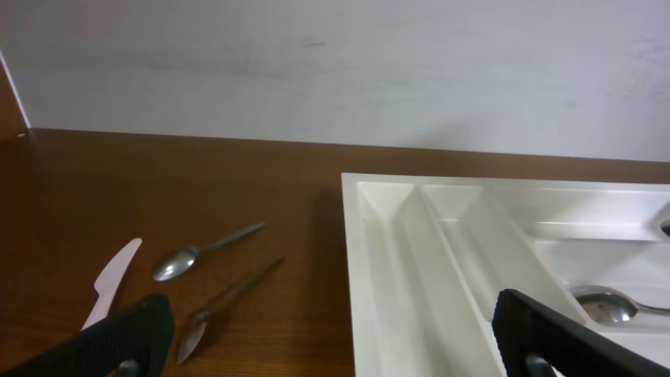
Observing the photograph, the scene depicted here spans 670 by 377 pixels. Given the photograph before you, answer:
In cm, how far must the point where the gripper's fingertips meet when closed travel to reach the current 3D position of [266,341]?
20.6

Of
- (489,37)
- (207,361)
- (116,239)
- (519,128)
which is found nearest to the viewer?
(207,361)

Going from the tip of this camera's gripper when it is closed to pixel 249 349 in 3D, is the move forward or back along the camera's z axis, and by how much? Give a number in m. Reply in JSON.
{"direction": "forward", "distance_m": 0.171}

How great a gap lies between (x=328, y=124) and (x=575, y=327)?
0.553 metres

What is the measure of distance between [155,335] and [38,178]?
0.528 m

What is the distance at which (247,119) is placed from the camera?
1.953ft

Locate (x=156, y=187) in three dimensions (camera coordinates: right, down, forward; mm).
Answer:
(-246, -2, 462)

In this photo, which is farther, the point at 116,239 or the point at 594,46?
the point at 594,46

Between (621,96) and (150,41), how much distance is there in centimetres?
78.5

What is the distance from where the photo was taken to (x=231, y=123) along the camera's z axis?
59.9 cm

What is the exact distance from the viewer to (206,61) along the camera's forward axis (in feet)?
1.796

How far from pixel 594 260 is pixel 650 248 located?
0.089 metres

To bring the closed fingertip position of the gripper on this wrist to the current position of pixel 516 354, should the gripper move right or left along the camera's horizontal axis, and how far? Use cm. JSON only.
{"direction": "right", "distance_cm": 4.6}

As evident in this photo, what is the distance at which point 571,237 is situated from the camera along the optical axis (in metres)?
0.414

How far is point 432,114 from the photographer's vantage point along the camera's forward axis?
590 mm

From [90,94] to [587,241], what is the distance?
0.775m

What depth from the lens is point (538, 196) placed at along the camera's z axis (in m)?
0.414

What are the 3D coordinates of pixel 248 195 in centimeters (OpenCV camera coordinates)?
(-11.9, 0.8, 45.9)

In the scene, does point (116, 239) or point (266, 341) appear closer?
point (266, 341)

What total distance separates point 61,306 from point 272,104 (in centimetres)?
40.3

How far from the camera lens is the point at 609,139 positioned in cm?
61.2

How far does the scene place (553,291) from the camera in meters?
0.280

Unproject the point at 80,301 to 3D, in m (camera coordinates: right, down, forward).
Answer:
(-0.225, 0.098, 0.295)

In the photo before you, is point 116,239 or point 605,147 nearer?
point 116,239

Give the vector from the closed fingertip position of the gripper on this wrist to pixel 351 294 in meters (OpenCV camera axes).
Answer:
(0.012, 0.045, 0.158)

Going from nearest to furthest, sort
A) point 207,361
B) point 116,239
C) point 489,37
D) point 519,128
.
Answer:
point 207,361
point 116,239
point 489,37
point 519,128

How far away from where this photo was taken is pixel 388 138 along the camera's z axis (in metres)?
0.613
